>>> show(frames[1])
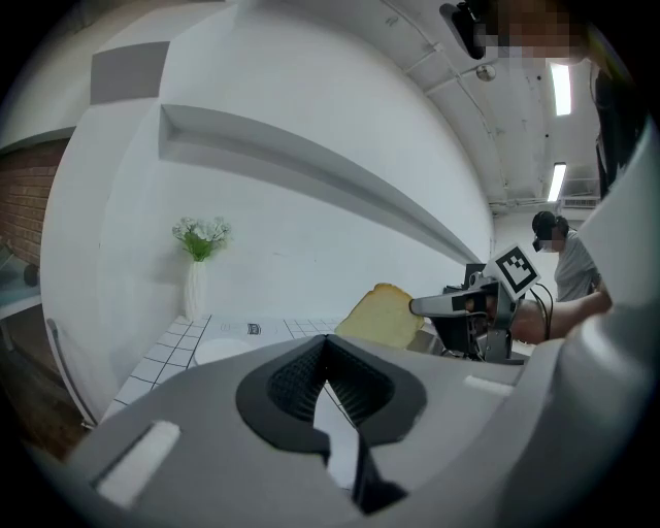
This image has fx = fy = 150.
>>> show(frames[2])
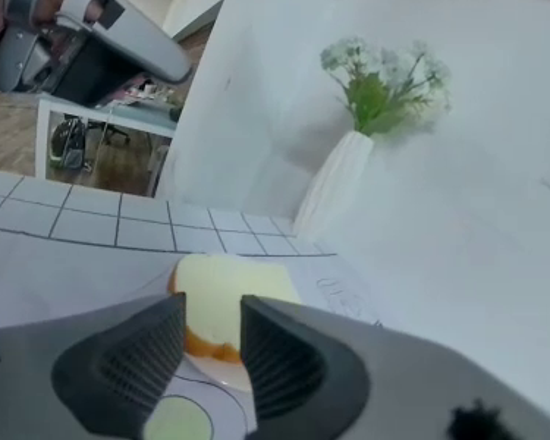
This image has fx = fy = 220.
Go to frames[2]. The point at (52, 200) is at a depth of 17.6 centimeters.
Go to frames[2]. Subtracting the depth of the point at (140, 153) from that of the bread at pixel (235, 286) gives -181.5 centimeters.
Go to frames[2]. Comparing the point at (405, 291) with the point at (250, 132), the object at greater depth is the point at (250, 132).
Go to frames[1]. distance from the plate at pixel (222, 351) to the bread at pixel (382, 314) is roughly 39.9 centimeters
